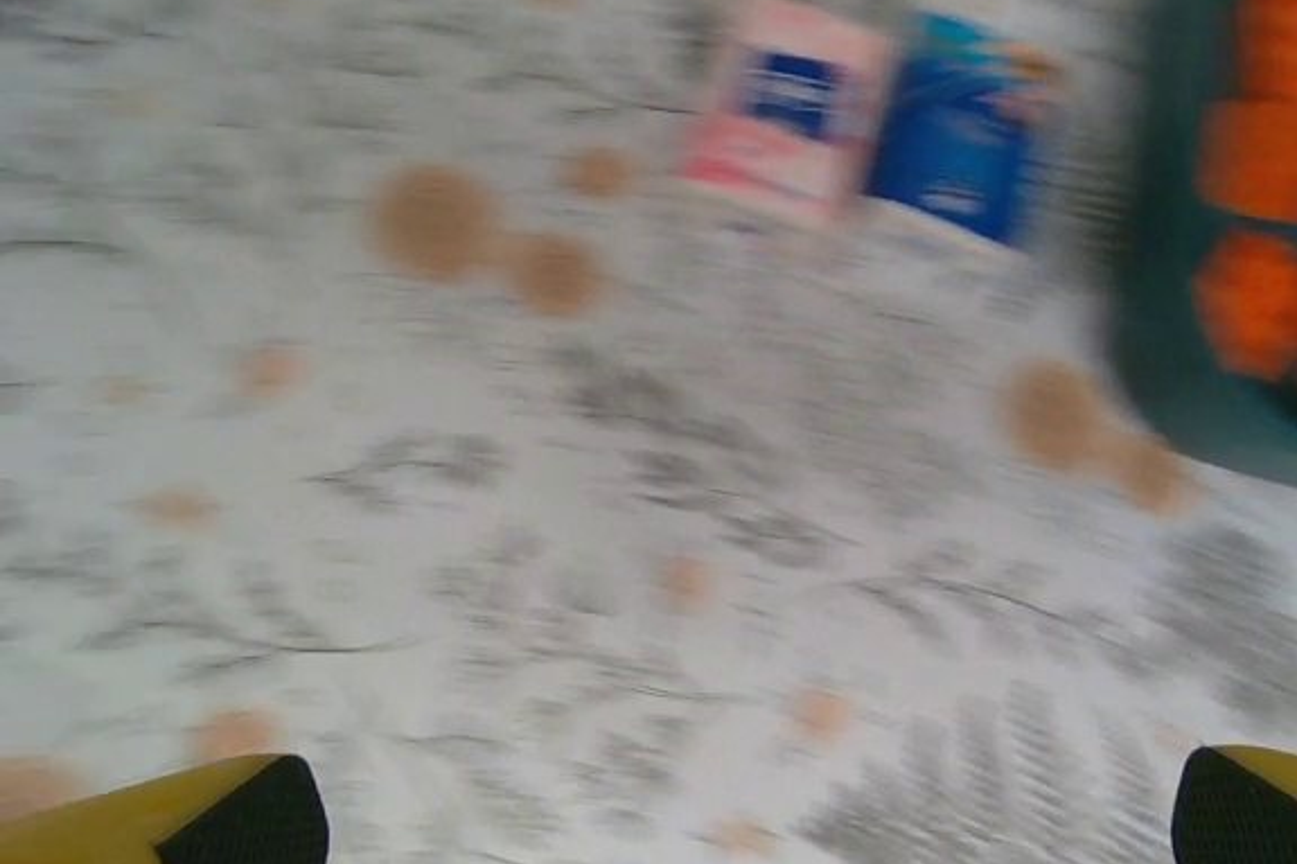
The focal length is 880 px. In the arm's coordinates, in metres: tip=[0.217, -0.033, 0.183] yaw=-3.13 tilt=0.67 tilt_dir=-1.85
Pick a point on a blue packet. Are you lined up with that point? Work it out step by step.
Blue packet: pixel (975, 95)
Where the gripper would land, going straight down: (615, 693)
Offset right in the picture ≈ 0.112 m
Offset up in the picture ≈ 0.190 m
Picture right, in the arm's axes = (cos(yaw), sin(yaw)) = (cos(-3.13), sin(-3.13)) = (-1.000, -0.012)
Picture up, in the arm's axes = (-sin(yaw), cos(yaw)) = (0.012, -1.000)
Move = offset right × picture right + offset up × picture up = 0.112 × (-1.000, -0.012) + 0.190 × (0.012, -1.000) = (-0.110, -0.191) m
Target = tip + move = (0.217, -0.033) + (-0.110, -0.191) = (0.107, -0.224) m
Distance to move = √((-0.110)² + (-0.191)²) = 0.220 m
Lined up (within 0.02 m)? 0.220 ≥ 0.02, so no
